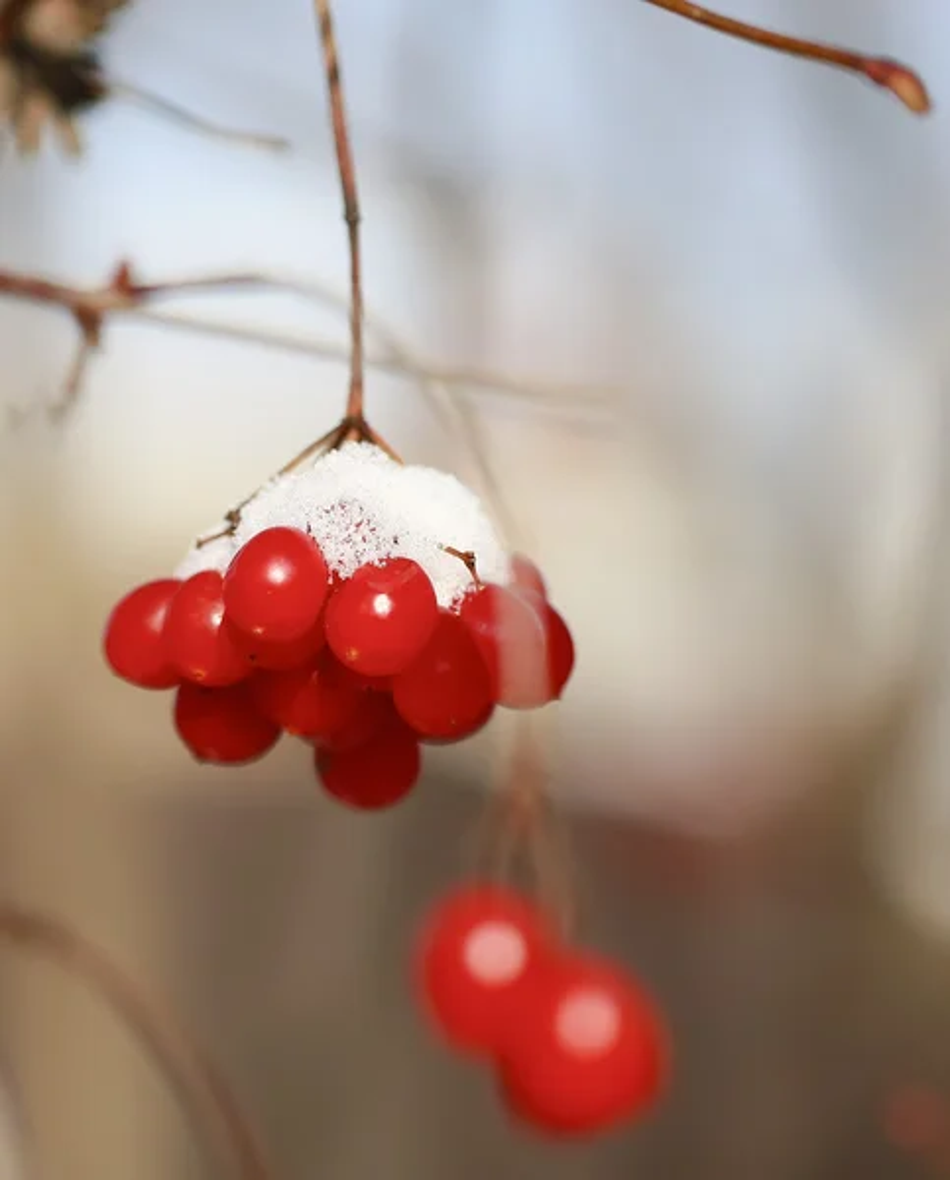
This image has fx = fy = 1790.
the berry cluster near (337, 659) camera depth ... 137 mm
camera-to-point (457, 992) distance ... 196 mm
lens-to-point (506, 648) distance ... 138 mm
viewer distance to point (217, 708) ... 142 mm
Euclidean the berry cluster near (337, 659)–point (217, 708) ... 12 mm
measured depth of point (185, 636) ... 134 mm
